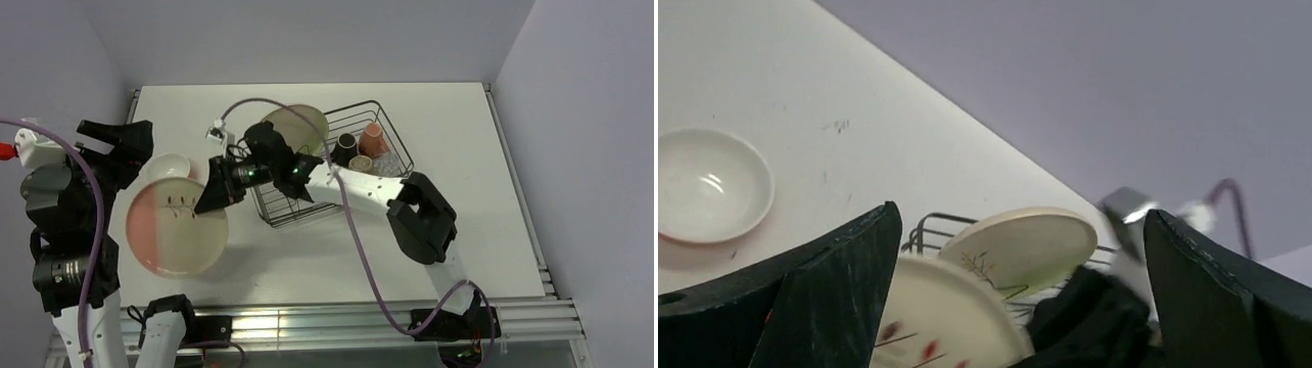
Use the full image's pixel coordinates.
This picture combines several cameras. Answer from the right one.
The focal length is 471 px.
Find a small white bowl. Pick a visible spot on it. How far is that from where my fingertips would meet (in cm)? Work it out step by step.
Where the fingertips would meet: at (1021, 217), depth ≈ 14.9 cm
Small white bowl: at (708, 185), depth ≈ 47.1 cm
Ahead = object depth - fingertip depth = 47.1 - 14.9 = 32.2 cm
Right of the fingertips ≈ -33.0 cm
Down from the fingertips ≈ 0.7 cm
Distance = sqrt(ahead^2 + right^2 + down^2) = sqrt(32.2^2 + (-33.0)^2 + 0.7^2) = 46.1 cm
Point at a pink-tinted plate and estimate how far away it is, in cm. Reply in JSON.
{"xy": [928, 332], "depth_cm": 24.8}
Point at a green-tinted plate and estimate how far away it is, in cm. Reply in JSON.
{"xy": [1024, 244], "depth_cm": 56.4}
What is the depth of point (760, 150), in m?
0.535
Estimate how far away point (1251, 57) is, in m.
0.669
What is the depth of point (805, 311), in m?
0.091
